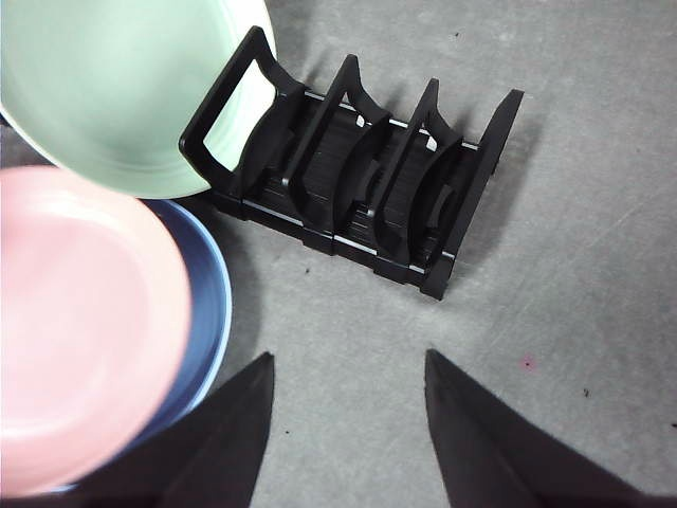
Q1. Could you check whether the gripper is right or left of the black rack near 388,169 in this image?
1. left
2. right
A1. 1.

Q2. Which way — left or right — should the gripper slide to line up with the pink plate near 97,290?
1. left
2. right
A2. 1.

Q3. Does shifting the gripper rightward move it toward the green plate near 107,78?
1. No
2. Yes
A3. 1.

Q4. Which direction in the image, down or up, should the green plate near 107,78 be moved toward the pink plate near 97,290?
1. up
2. down
A4. 2.

Q5. In the picture, does the path from the green plate near 107,78 to the black rack near 388,169 go down or up?
1. down
2. up
A5. 1.

